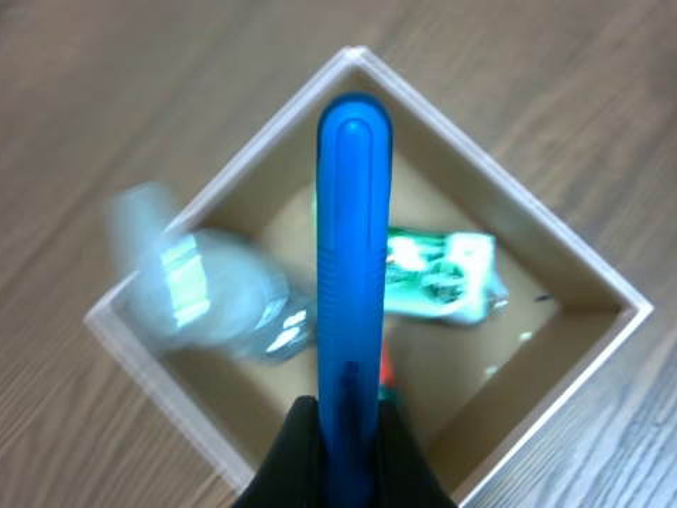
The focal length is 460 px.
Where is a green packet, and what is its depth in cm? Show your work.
Pixel: (443, 281)
Edges: (444, 321), (449, 234)
Apparent span = √((449 - 444)² + (321 - 234)²) = 87 px
Physical span ≈ 5.3 cm
Distance from the camera = focal length × physical span / apparent span = 460 × 5.3 / 87 = 28.0 cm
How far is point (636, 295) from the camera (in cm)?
20.1
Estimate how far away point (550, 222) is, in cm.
20.8
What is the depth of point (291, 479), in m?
0.061
